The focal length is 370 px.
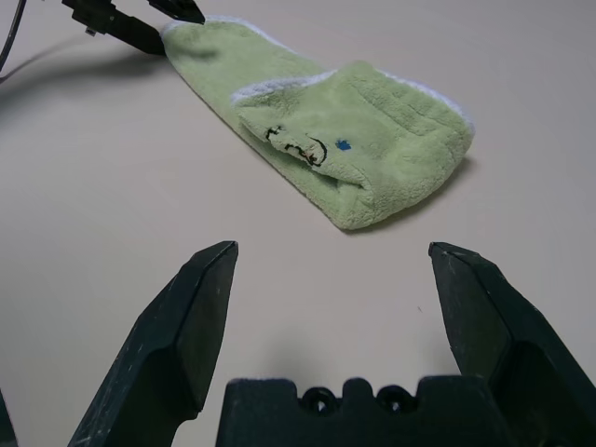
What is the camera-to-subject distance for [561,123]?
32.0cm

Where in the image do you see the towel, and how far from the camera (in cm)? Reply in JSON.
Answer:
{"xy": [363, 158], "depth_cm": 23.5}

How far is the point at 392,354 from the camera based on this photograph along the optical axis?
17.6cm

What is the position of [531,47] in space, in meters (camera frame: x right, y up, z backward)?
(0.281, 0.214, -0.433)

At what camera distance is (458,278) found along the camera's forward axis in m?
0.104

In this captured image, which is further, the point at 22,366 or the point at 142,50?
the point at 142,50

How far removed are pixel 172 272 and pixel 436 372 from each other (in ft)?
0.472

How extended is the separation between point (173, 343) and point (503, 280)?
3.16 inches

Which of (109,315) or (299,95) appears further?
(299,95)

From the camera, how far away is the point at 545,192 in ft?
0.846

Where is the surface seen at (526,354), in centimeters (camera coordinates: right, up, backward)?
(4.8, -2.7, -7.6)

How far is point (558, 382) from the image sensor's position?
0.068 metres

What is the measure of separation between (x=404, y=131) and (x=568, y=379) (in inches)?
8.65

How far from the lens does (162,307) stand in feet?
0.277

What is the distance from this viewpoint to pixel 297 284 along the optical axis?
20.2 centimetres

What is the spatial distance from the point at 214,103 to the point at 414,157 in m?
0.179

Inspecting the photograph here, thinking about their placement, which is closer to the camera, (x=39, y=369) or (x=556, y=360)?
(x=556, y=360)

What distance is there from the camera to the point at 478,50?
42.2 cm
